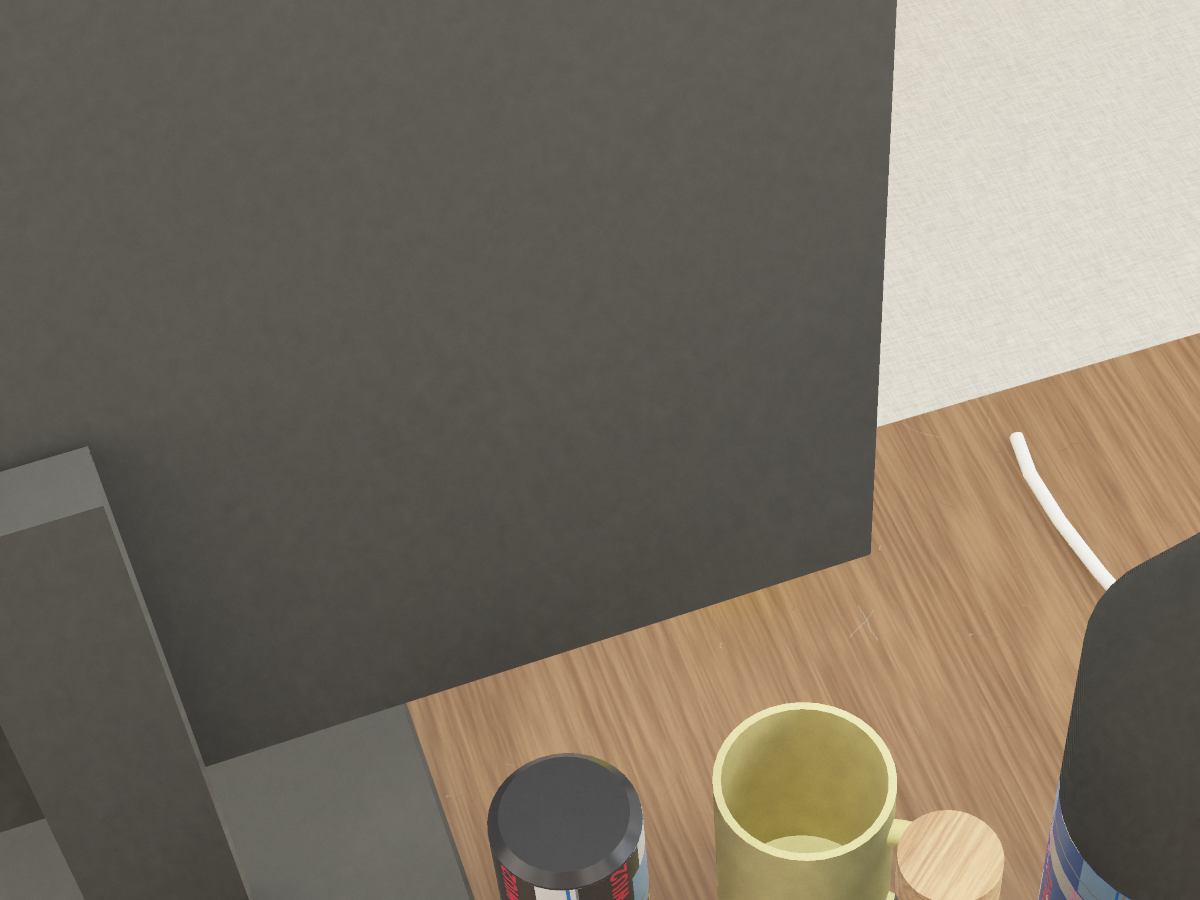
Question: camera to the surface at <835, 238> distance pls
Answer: about 29.2 in

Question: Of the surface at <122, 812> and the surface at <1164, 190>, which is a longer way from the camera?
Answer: the surface at <1164, 190>

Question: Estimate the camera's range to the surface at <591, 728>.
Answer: about 37.4 in

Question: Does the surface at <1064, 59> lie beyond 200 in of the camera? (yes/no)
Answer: no

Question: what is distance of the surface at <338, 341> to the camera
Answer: about 27.6 in

